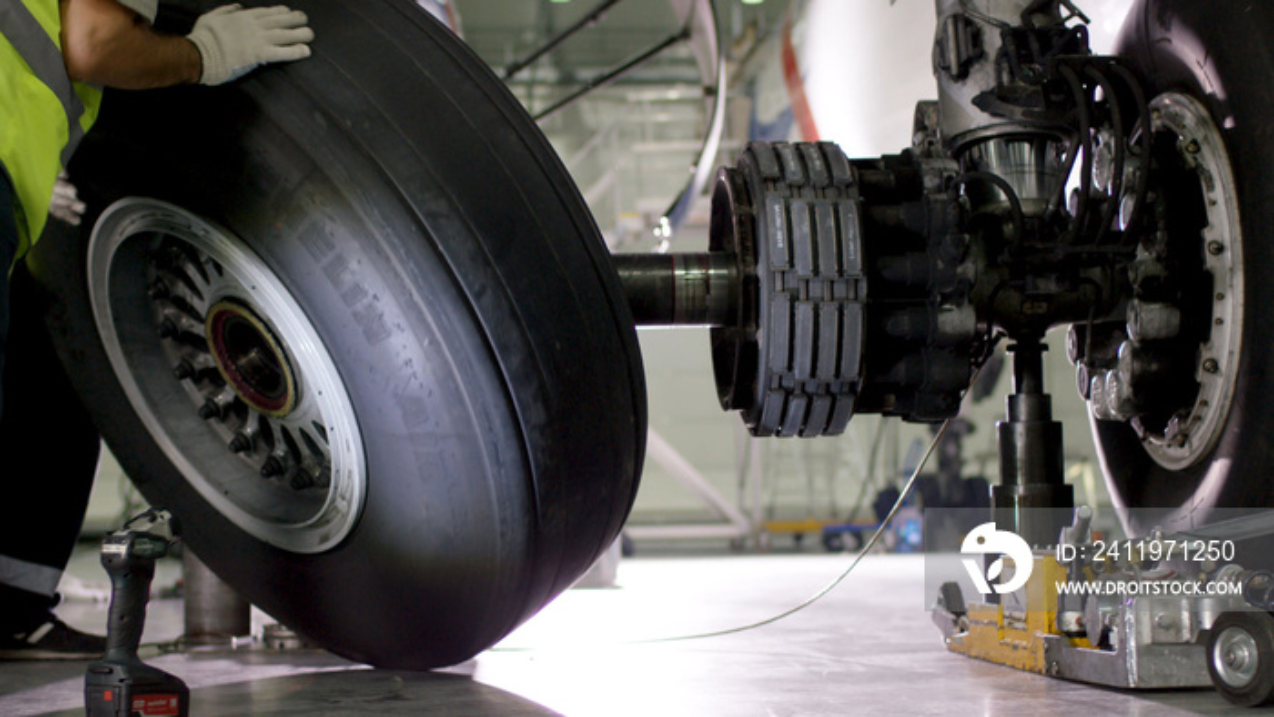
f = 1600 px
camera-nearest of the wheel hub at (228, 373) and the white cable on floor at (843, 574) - The wheel hub
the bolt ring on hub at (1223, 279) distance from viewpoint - 7.8 feet
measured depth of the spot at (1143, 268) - 8.0 feet
